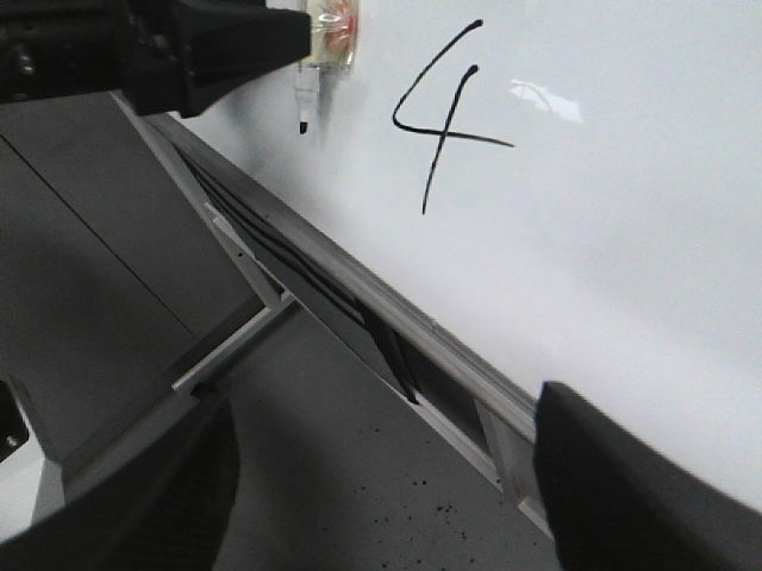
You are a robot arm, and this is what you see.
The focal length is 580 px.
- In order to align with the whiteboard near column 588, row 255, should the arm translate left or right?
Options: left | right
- right
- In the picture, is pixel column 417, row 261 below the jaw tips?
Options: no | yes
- no
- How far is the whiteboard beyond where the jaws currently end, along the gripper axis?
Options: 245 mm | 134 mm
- 134 mm
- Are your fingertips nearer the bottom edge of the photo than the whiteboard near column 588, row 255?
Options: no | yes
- yes
